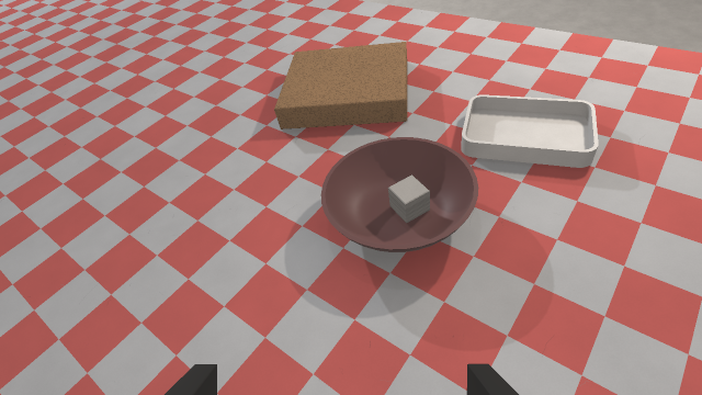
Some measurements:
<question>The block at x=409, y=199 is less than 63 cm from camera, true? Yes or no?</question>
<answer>Yes.</answer>
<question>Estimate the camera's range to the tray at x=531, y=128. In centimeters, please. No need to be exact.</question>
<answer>Looks like 35 cm.</answer>
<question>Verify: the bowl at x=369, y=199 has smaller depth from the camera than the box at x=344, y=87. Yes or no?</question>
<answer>Yes.</answer>
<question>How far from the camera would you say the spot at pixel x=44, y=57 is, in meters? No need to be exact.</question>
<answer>Around 0.61 m.</answer>
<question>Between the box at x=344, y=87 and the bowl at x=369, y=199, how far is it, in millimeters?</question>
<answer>Around 130 mm, point to point.</answer>
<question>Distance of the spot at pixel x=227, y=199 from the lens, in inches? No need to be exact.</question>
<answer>Looks like 14 in.</answer>
